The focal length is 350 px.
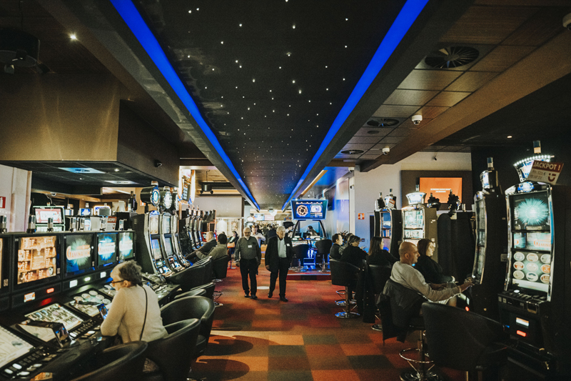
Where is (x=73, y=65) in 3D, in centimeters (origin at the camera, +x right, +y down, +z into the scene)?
(-252, -148, 418)

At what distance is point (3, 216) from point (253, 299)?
188 inches

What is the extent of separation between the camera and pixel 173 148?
23.9 feet

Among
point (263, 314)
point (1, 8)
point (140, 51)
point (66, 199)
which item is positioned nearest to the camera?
point (140, 51)

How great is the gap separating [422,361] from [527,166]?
1.90m

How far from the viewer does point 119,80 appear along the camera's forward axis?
4.21 meters

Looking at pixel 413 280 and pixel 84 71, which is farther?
pixel 84 71

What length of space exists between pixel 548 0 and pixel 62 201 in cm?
1395

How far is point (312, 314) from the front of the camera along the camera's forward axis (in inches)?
205

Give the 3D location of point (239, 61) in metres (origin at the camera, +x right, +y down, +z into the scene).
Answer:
(-0.39, -1.09, 2.98)

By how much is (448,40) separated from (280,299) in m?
4.80

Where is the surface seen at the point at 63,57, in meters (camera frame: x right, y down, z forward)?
(-2.48, -1.48, 3.94)

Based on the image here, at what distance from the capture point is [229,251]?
1156cm

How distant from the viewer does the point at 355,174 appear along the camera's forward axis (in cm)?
970

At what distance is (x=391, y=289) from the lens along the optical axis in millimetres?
3168

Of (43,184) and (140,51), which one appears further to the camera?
(43,184)

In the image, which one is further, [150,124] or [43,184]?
[43,184]

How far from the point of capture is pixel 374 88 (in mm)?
2951

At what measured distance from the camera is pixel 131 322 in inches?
87.6

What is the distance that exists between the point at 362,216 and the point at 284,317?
5.10 m

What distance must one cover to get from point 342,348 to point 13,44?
13.4 feet

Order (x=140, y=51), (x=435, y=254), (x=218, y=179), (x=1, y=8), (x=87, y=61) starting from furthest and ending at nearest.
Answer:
(x=218, y=179) → (x=435, y=254) → (x=87, y=61) → (x=1, y=8) → (x=140, y=51)

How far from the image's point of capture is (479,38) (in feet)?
10.4
